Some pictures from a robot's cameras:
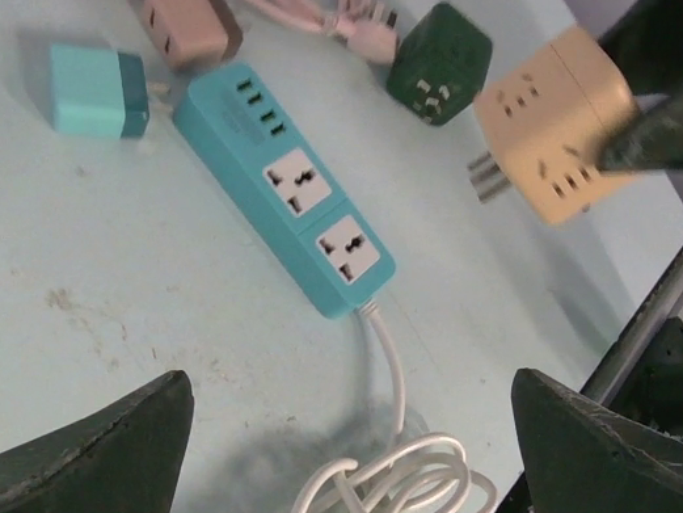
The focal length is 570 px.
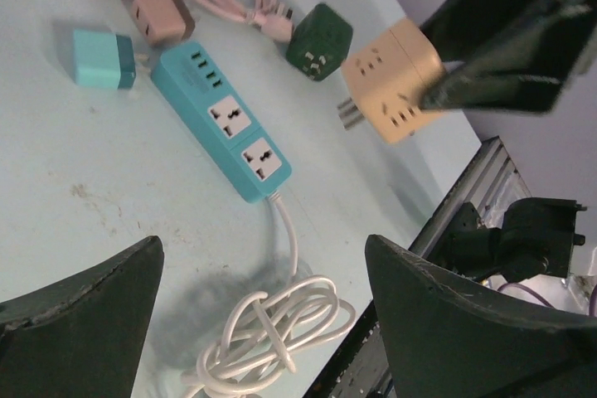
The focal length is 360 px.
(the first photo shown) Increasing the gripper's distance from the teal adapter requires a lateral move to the right.
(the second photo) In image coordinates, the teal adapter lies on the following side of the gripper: left.
